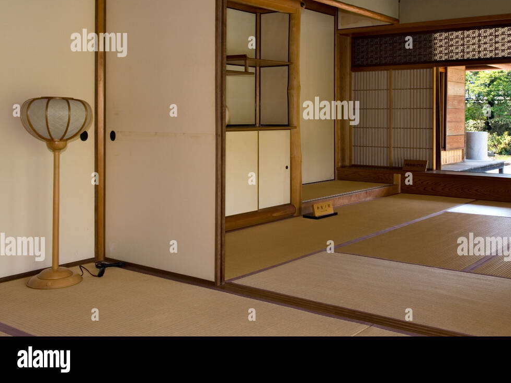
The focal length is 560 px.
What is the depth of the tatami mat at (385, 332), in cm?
263.5
